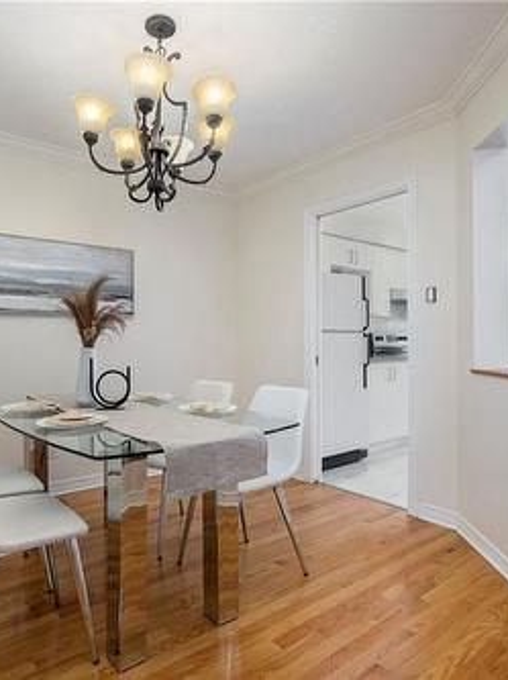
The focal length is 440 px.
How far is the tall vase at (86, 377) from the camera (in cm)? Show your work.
Edge pixels: (87, 347), (85, 406)
True size ≈ 31.4 cm
Apparent size = √((87 − 85)² + (406 − 347)²) = 59 px
Distance = focal length × true size / apparent size = 440 × 31.4 / 59 = 234.2 cm
